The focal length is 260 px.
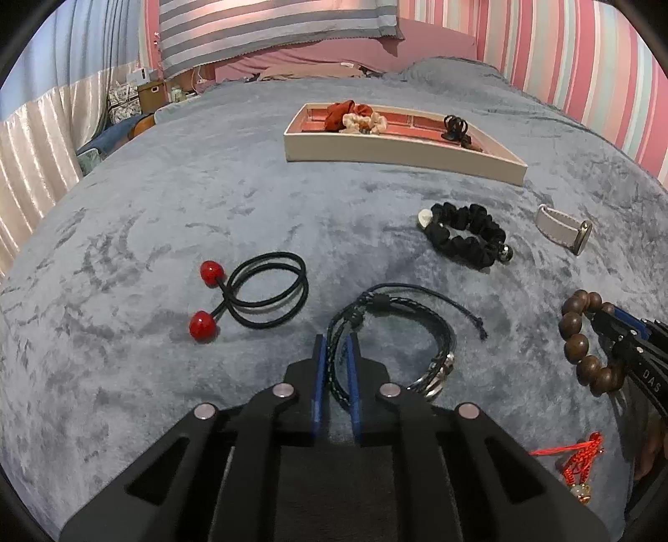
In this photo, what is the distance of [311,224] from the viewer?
19.4 cm

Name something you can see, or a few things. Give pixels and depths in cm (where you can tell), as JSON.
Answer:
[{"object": "tray", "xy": [401, 156], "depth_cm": 27.2}, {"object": "braided cord bracelet", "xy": [388, 334]}]

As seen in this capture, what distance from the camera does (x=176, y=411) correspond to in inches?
3.89

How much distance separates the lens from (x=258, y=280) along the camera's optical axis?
157 mm

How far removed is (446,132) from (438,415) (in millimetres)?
482

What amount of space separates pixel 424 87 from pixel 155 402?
1560 mm

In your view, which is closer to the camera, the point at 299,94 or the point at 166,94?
the point at 299,94

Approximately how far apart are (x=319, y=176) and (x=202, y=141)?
29.1 cm

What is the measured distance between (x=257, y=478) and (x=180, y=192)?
0.943 ft

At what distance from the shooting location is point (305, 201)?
0.22 meters

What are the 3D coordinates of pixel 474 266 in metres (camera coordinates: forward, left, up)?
(0.164, -0.099, 0.005)

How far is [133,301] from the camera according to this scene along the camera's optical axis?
14.2 cm

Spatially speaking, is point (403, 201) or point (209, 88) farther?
point (209, 88)

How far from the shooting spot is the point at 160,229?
197 mm

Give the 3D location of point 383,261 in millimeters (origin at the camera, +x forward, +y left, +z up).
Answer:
(166, -32, 8)

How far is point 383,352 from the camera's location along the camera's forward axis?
0.410 feet

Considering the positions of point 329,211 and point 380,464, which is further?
point 329,211

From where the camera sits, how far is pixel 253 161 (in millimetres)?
286
